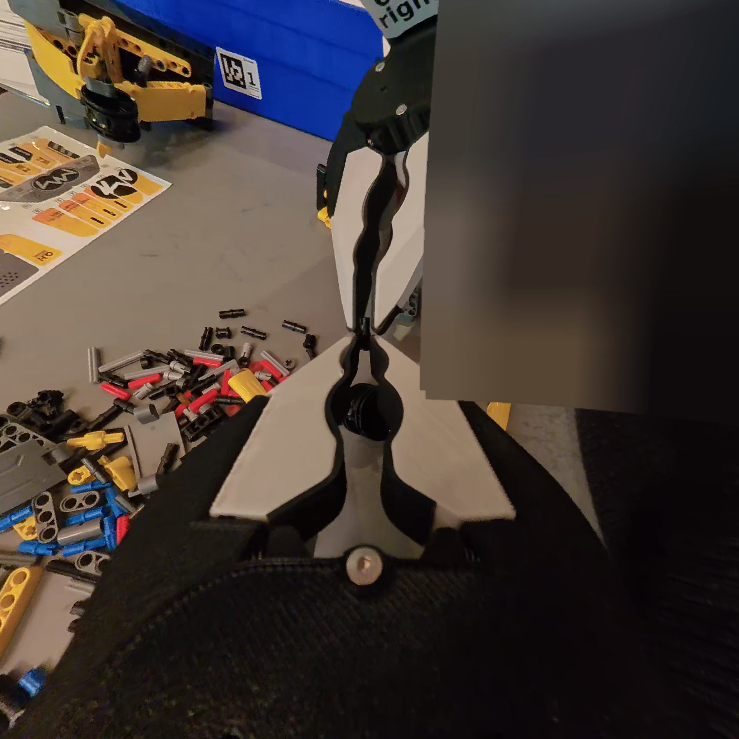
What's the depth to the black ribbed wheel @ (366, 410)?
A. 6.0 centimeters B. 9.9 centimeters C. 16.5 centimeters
C
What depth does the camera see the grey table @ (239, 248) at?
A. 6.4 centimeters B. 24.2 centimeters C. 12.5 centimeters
B
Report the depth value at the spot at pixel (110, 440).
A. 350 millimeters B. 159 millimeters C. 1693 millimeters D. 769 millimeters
B
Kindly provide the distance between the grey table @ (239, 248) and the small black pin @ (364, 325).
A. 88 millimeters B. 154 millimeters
B
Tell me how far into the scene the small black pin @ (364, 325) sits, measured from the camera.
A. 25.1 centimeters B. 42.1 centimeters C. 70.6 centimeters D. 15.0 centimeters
D
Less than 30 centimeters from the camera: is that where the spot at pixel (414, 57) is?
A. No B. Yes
B
